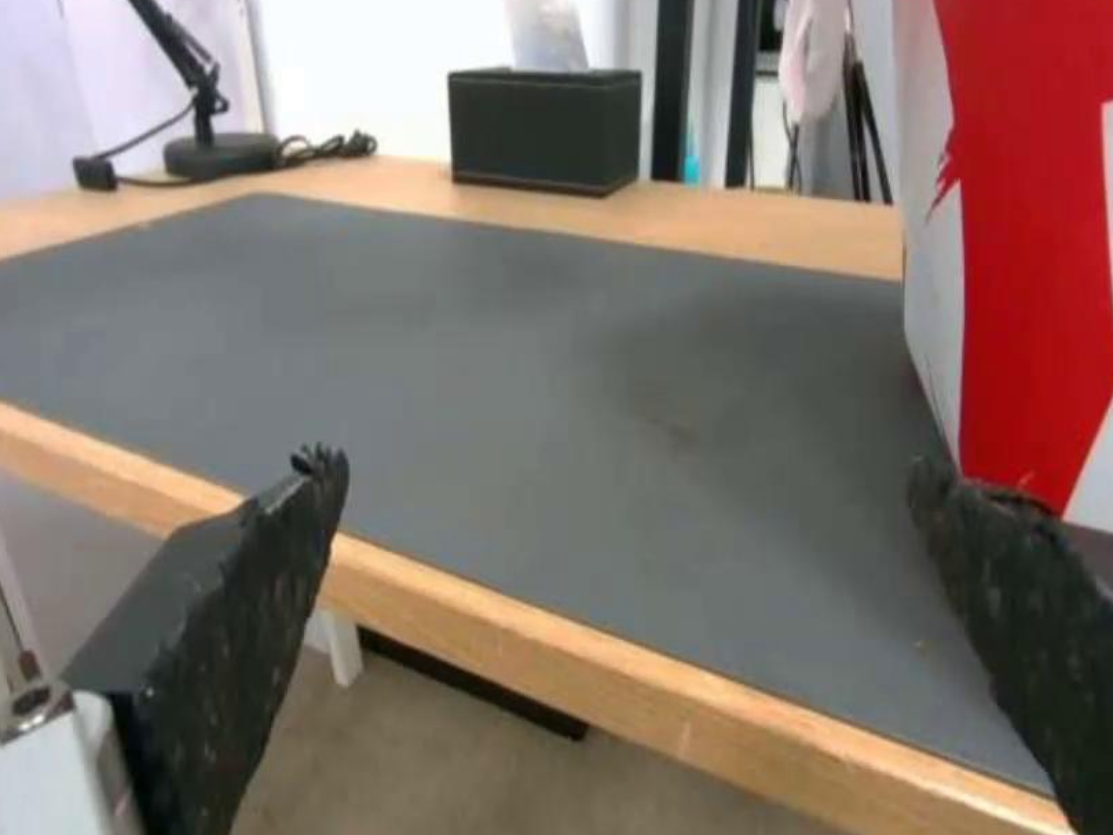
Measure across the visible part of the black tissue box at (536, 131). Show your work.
Physical size: about 22.5 cm
Edges: (450, 129), (639, 134)
Size in pixels = sqrt((639 - 450)^2 + (134 - 129)^2) = 189 px
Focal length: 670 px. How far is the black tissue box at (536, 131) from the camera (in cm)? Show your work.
Distance from the camera = focal length * physical size / size in pixels = 670 * 22.5 / 189 = 79.8 cm
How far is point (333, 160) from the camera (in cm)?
94.9
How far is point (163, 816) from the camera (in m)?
0.074
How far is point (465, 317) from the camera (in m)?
0.467
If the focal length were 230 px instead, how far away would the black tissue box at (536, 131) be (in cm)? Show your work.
Distance from the camera = focal length * physical size / size in pixels = 230 * 22.5 / 189 = 27.4 cm
